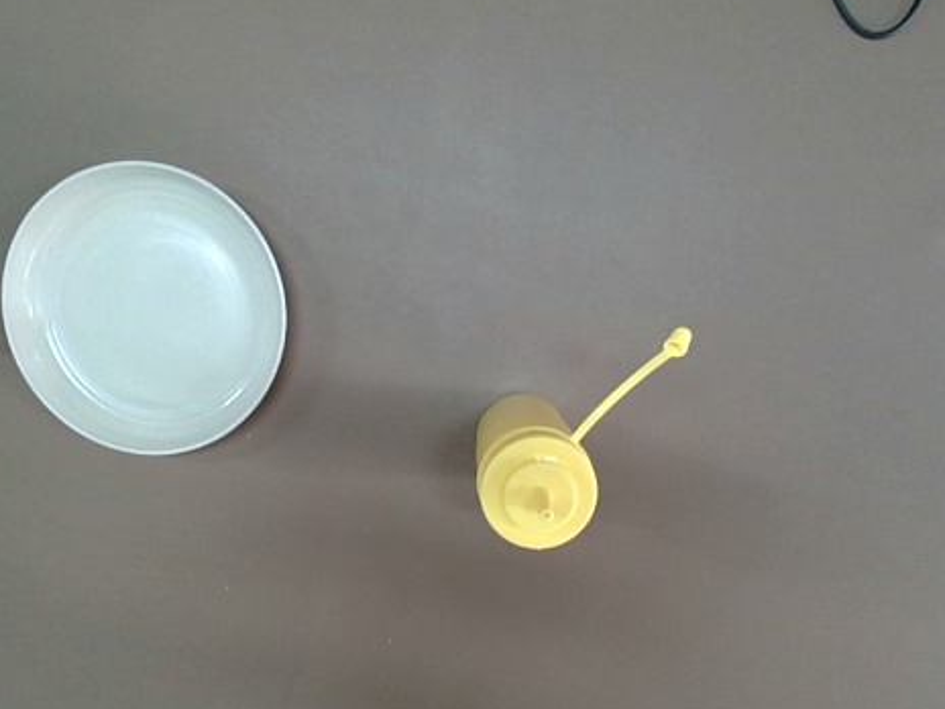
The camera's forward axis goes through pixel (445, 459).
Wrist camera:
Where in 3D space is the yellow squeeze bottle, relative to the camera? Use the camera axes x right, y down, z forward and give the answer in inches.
(1.9, 0.4, 16.1)
